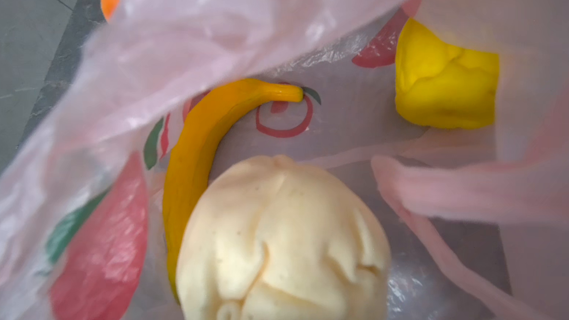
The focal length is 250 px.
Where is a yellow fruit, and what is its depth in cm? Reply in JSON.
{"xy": [444, 75], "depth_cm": 12.0}
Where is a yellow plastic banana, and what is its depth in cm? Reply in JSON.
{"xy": [215, 119], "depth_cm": 20.3}
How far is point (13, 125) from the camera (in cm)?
38.6
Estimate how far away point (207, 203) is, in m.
0.067
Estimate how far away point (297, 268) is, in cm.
6.0
